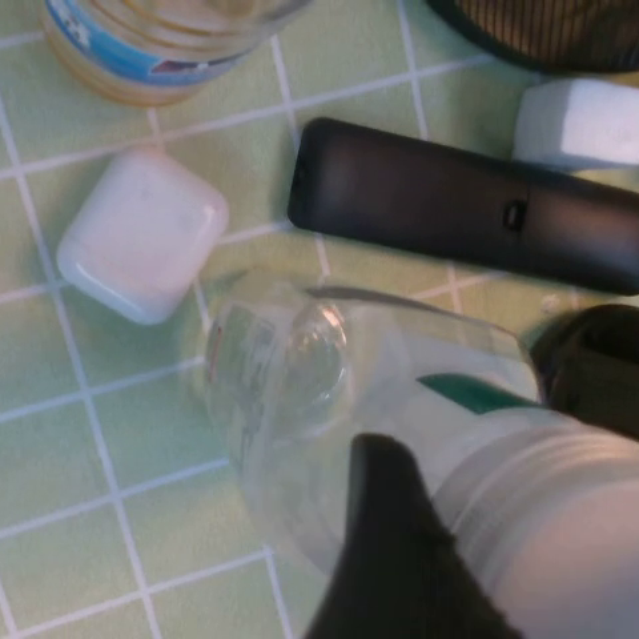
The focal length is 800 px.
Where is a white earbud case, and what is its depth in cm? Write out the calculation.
Position in the image: (145, 233)
Edges: (100, 302), (185, 168)
Apparent size = √((185 - 100)² + (302 - 168)²) = 159 px
True size ≈ 5.2 cm
Distance = focal length × true size / apparent size = 800 × 5.2 / 159 = 26.2 cm
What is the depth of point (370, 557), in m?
0.078
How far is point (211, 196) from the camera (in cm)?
26.6
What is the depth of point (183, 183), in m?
0.262
